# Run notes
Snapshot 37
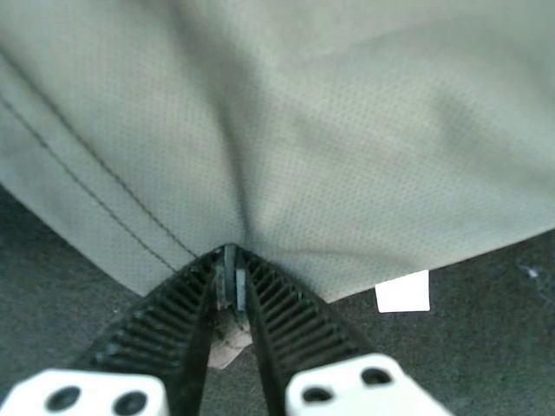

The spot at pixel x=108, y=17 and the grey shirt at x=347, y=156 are 8.5 centimeters apart.
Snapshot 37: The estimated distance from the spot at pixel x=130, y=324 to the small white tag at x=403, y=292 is 8.3 centimeters.
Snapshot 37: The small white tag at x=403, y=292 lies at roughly 12.8 centimeters from the camera.
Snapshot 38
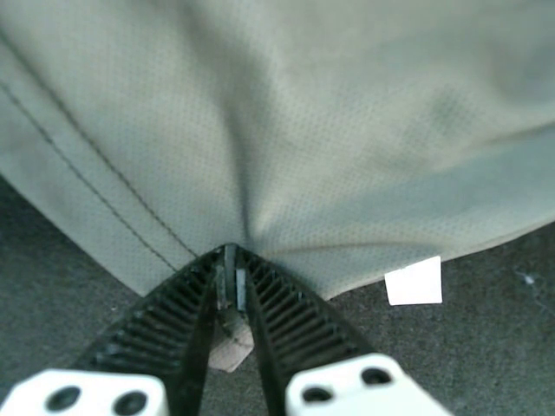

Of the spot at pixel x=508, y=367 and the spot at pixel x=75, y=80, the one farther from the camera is the spot at pixel x=508, y=367.
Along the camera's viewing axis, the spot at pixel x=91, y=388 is 8.0 centimeters out.
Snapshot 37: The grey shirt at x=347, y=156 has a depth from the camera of 12.5 centimeters.
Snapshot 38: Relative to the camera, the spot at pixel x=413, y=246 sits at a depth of 13.3 centimeters.
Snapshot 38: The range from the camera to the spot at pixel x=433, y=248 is 13.2 centimeters.
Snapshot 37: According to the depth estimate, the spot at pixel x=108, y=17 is 12.0 centimeters from the camera.
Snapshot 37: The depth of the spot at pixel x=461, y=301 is 12.9 centimeters.
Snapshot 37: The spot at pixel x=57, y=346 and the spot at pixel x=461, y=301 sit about 13.9 centimeters from each other.
